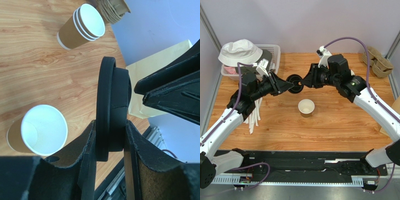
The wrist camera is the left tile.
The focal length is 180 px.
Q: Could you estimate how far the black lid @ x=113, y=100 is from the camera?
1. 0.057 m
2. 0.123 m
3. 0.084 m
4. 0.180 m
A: 2
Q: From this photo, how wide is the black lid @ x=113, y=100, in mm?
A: 22 mm
